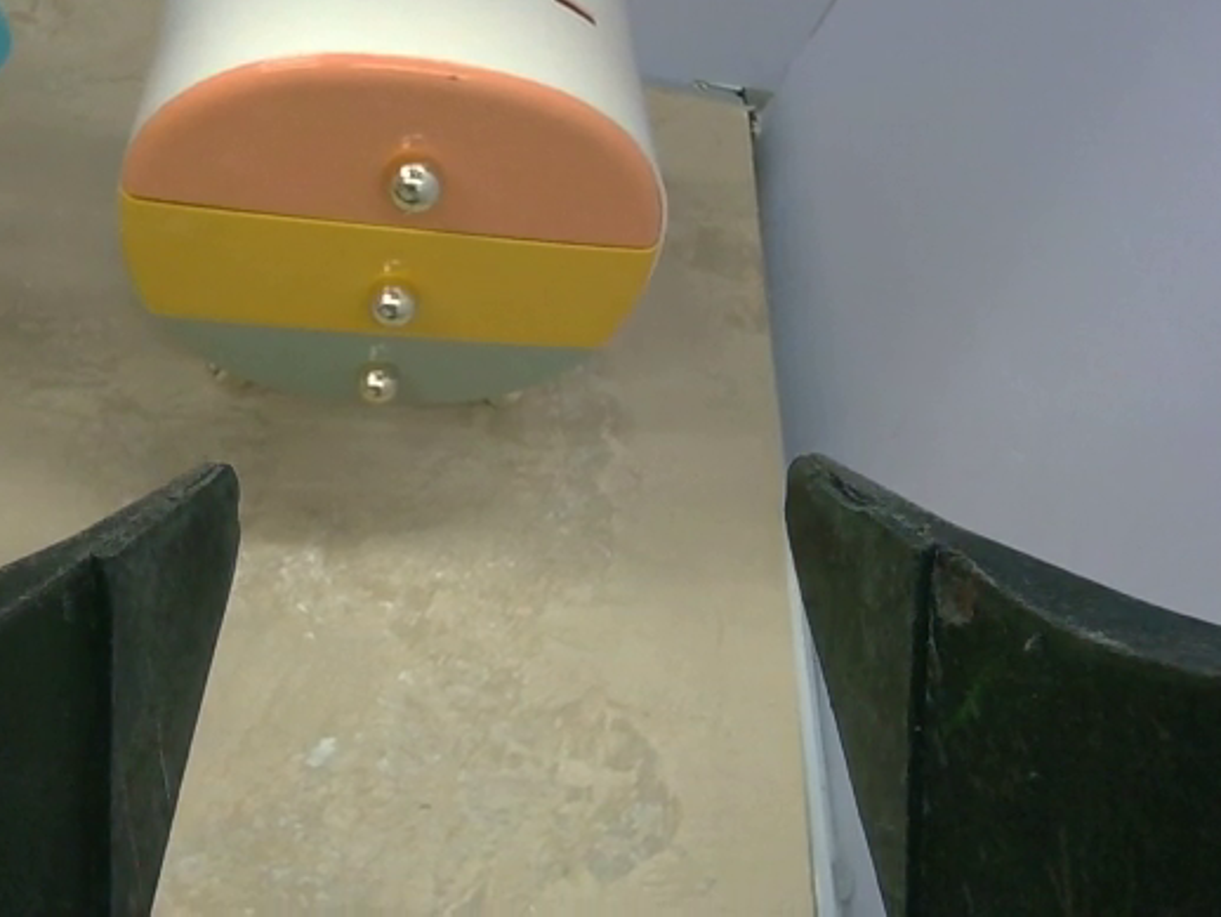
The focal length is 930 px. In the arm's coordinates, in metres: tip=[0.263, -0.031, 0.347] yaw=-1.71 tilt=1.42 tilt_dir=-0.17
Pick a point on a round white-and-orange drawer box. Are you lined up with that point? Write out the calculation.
Round white-and-orange drawer box: at (392, 192)
Going straight down, the gripper lands at: (368, 750)
Offset right in the image ≈ -0.018 m (measured in the arm's xy plane; from this camera angle, the point appears right of the landing spot)
Offset up in the image ≈ 0.162 m
Image right, in the arm's axes = (cos(yaw), sin(yaw)) = (cos(-1.71), sin(-1.71)) = (-0.139, -0.990)
Image up, in the arm's axes = (-sin(yaw), cos(yaw)) = (0.990, -0.139)
Move = offset right · image right + offset up · image up = -0.018 · (-0.139, -0.990) + 0.162 · (0.990, -0.139) = (0.163, -0.005) m
Target = tip + move = (0.263, -0.031) + (0.163, -0.005) = (0.426, -0.036) m
Length of the move = √(0.163² + (-0.005)²) = 0.163 m
Lined up (within 0.02 m)? 0.163 ≥ 0.02, so no
